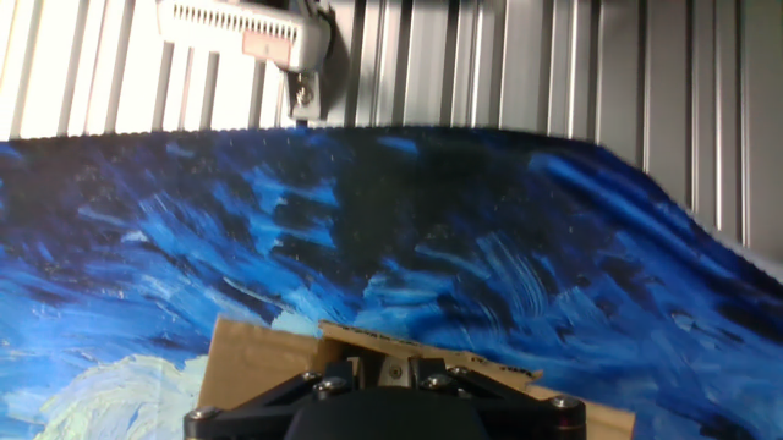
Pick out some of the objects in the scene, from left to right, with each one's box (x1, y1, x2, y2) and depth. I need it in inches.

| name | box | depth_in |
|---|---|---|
| blue painted cloth | [0, 128, 783, 439] | 17.4 |
| white electronic device | [158, 0, 333, 120] | 10.6 |
| brown cardboard box | [198, 319, 635, 440] | 11.0 |

